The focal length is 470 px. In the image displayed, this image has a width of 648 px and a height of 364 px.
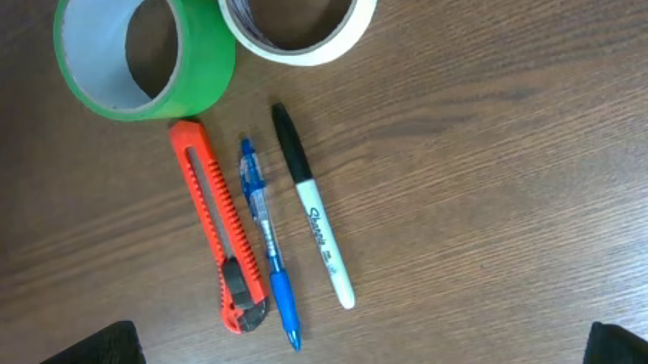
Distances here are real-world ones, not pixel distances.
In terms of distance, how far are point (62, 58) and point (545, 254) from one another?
1.000 feet

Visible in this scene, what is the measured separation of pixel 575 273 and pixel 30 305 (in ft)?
1.341

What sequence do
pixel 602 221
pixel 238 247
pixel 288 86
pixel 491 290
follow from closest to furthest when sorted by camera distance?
pixel 602 221 < pixel 491 290 < pixel 288 86 < pixel 238 247

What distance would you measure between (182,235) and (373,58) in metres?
0.182

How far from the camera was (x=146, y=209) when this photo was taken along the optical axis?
0.346 meters

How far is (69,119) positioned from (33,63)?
4.9 centimetres

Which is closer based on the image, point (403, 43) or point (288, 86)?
point (403, 43)

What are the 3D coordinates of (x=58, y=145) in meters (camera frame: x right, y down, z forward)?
(-0.196, -0.027, 0.362)

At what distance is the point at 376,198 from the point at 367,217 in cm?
1.3

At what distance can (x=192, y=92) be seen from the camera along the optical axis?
282mm

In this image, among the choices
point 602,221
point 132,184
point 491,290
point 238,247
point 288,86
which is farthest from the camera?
point 132,184

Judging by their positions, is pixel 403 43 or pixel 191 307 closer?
pixel 403 43

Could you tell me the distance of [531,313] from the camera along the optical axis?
0.270 m

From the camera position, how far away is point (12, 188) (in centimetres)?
38.4

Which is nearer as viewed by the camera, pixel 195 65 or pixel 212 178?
pixel 195 65

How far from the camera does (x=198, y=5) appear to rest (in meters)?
0.272

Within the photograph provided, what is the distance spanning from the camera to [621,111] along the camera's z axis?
23.7 cm

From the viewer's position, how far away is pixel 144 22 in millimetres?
321

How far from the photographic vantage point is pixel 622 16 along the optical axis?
229 mm

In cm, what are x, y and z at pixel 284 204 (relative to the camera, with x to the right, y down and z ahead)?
(-2.5, 1.5, 31.0)

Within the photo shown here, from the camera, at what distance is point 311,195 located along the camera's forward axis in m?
0.293

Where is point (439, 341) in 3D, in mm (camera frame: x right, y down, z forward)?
(74, 102, 292)

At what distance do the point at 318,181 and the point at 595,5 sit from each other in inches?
7.37
